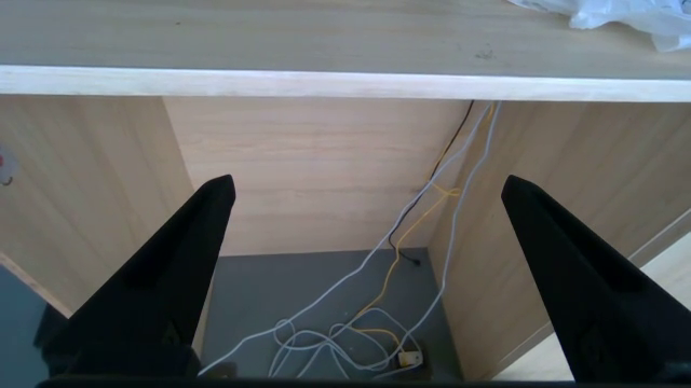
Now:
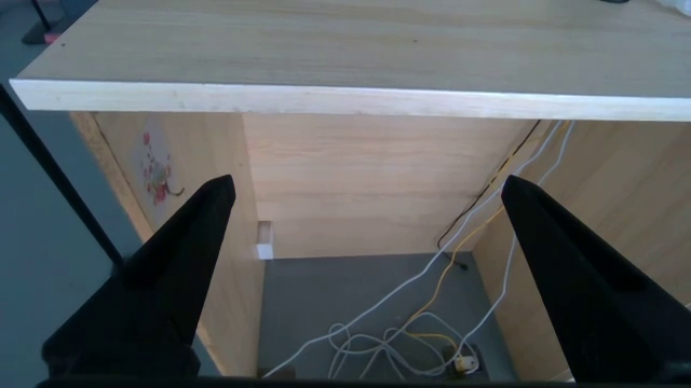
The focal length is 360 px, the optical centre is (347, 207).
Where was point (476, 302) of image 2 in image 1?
[426, 298]
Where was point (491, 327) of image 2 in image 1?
[438, 322]
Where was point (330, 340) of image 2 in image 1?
[275, 335]
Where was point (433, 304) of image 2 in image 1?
[381, 300]
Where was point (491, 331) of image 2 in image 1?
[438, 326]
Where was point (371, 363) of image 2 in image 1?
[314, 359]
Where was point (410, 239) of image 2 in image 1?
[361, 235]
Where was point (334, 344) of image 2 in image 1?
[278, 340]
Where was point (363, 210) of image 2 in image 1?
[307, 206]
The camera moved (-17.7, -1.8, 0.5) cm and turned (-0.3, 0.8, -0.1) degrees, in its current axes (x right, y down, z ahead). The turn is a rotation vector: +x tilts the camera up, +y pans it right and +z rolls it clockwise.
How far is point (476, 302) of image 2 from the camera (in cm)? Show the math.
Match in image 1: (426, 298)
Lens distortion: small
Without the rotation = (426, 298) rotated by (0.3, -0.8, 0.1) degrees = (420, 296)
Disparity in x = 420 − 476 = -56 px
Pixels from centre = 420 − 347 = 73 px
Depth = (focal length × move right − pixels from centre × move ahead) ÷ disparity = (360 × (-17.7) − 73 × 0.5) ÷ (-56) = (-6372 − 36.5) ÷ (-56) = -6408.5 ÷ (-56) = 114.4 cm
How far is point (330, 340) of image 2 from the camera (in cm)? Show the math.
Match in image 1: (275, 335)
Lens distortion: small
Without the rotation = (275, 335) rotated by (0.3, -0.8, 0.1) degrees = (270, 333)
Disparity in x = 270 − 330 = -60 px
Pixels from centre = 270 − 347 = -77 px
Depth = (focal length × move right − pixels from centre × move ahead) ÷ disparity = (360 × (-17.7) − (-77) × 0.5) ÷ (-60) = (-6372 − (-38.5)) ÷ (-60) = -6333.5 ÷ (-60) = 105.6 cm
